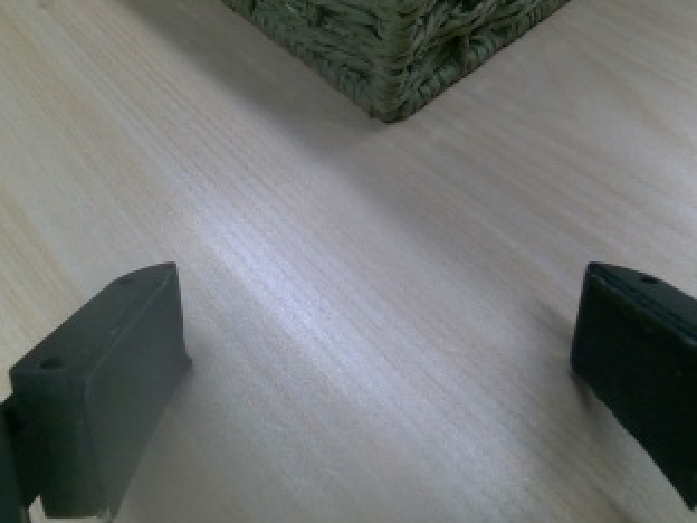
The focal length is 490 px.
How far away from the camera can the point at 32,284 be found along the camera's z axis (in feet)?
0.354

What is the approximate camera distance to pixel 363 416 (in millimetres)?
96

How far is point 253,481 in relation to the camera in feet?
0.296

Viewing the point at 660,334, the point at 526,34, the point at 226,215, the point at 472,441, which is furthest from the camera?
the point at 526,34

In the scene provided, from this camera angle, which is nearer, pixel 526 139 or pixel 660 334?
pixel 660 334

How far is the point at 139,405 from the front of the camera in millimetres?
65

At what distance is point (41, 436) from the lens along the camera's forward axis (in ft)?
0.172

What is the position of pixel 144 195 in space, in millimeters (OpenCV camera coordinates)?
(-51, -17, 120)

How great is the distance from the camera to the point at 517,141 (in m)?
0.130

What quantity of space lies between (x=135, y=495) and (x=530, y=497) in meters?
0.073

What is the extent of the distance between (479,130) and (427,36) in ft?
0.092

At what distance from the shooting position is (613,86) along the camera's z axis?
5.53 inches

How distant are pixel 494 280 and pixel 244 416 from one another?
6.2cm

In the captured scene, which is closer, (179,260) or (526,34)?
(179,260)

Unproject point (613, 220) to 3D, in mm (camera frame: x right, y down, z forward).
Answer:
(64, -10, 119)

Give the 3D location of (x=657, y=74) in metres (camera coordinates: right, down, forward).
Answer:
(0.090, -0.054, 0.143)

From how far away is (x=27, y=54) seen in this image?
14.4cm

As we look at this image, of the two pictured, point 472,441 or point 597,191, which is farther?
point 597,191

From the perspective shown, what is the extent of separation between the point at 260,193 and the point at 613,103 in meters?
0.101

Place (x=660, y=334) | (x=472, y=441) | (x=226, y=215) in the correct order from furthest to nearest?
(x=226, y=215) > (x=472, y=441) > (x=660, y=334)

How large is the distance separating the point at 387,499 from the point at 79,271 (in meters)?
0.083

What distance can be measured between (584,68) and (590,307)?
92mm

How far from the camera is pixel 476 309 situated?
0.107 metres
